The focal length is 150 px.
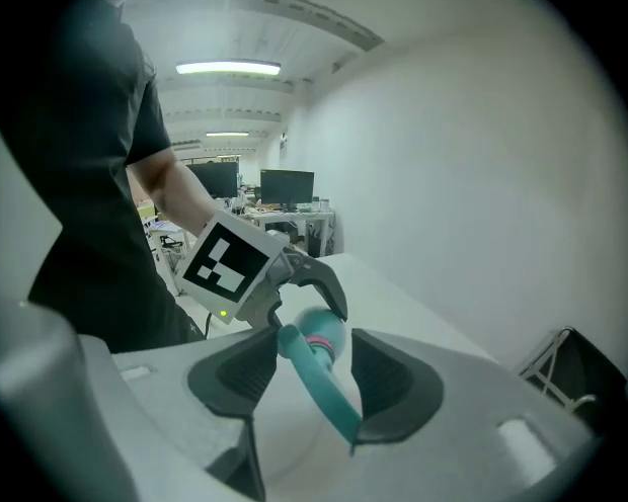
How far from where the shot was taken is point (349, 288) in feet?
1.691

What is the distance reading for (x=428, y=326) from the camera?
36.9cm

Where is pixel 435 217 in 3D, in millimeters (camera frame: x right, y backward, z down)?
(833, -883, -233)

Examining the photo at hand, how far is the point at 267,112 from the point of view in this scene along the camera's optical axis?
2.912m

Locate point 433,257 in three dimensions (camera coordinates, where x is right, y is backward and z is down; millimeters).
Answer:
(854, -940, 48)

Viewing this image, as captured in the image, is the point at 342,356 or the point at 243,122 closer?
the point at 342,356

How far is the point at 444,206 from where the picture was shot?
0.814 meters

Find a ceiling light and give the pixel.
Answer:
[228,68]

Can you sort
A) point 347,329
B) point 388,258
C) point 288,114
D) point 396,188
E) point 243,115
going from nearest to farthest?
point 347,329, point 396,188, point 388,258, point 288,114, point 243,115

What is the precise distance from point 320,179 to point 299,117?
117.6 cm

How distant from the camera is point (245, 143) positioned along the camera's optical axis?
4250 mm

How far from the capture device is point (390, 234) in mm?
1245

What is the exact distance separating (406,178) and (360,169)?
540 mm

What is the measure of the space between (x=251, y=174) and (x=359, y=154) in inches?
176.03

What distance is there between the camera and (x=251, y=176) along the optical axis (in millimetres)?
4674

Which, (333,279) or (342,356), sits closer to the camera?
(333,279)

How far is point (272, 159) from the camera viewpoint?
3.351m

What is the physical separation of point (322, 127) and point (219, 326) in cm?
244.3
